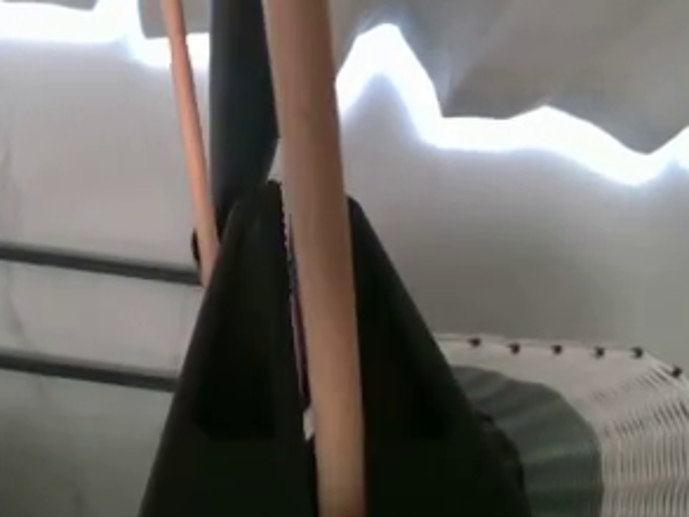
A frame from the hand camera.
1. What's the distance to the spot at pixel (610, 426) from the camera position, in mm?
~736 mm
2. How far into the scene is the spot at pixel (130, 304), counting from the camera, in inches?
~38.5 in
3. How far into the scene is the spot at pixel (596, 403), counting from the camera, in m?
~0.740 m
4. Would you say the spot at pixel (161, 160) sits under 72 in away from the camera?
yep
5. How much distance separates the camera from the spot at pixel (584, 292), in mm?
~1081 mm
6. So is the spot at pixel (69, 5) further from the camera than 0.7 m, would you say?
yep
